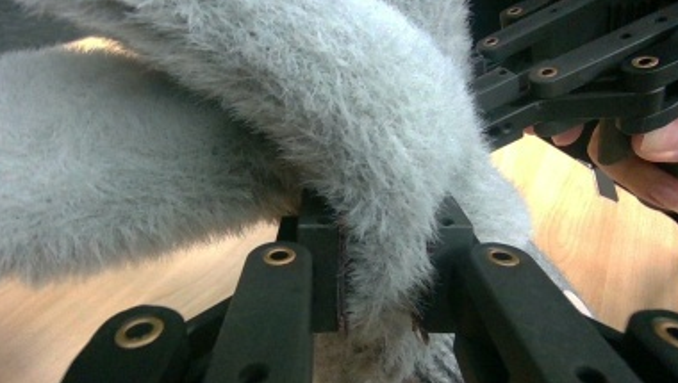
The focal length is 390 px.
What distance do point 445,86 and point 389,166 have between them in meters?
0.02

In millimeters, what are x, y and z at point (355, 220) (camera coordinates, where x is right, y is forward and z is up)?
(3, 81, -6)

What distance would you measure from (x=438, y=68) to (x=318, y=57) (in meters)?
0.03

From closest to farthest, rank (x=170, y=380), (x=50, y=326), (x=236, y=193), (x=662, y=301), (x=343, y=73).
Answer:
(x=170, y=380) < (x=343, y=73) < (x=236, y=193) < (x=50, y=326) < (x=662, y=301)

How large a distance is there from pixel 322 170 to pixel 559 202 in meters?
0.40

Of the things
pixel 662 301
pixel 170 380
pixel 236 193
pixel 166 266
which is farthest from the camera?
pixel 662 301

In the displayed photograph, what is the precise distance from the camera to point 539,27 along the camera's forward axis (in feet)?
0.47

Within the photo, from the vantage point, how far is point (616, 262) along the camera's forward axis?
0.37m

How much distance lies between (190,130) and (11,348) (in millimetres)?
209

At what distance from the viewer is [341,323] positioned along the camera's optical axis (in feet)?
0.28

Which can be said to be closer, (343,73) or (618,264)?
(343,73)

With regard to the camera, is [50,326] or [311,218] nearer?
[311,218]

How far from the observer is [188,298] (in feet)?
0.82

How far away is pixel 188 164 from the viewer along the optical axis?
95 mm

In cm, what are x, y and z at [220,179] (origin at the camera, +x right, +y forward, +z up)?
(-3.0, 9.6, 0.3)

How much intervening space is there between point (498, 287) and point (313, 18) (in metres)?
0.06

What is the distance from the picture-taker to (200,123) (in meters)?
0.10

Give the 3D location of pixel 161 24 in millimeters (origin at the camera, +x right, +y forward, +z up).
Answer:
(-35, 75, 33)

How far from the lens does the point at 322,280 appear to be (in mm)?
81

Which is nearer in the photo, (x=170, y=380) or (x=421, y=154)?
(x=170, y=380)

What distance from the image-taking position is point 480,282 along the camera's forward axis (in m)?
0.07

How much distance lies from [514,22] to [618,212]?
14.27 inches

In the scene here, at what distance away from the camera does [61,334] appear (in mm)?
219
